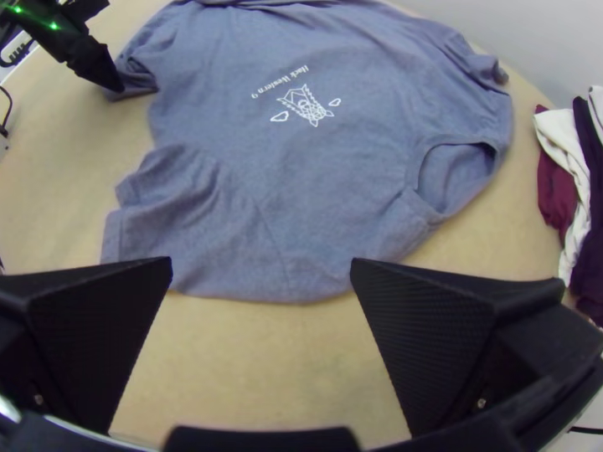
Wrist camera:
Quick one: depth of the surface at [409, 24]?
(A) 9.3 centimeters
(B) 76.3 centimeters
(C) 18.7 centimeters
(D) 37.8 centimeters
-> (D)
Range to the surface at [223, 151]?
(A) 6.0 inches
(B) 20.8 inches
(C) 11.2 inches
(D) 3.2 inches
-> (C)
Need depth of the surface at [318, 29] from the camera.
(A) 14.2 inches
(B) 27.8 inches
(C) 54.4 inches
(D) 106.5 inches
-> (A)
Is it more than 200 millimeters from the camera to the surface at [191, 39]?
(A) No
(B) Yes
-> (B)
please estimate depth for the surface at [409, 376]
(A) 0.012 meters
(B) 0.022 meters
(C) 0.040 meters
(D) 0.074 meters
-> (D)
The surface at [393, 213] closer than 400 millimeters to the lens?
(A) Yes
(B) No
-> (A)
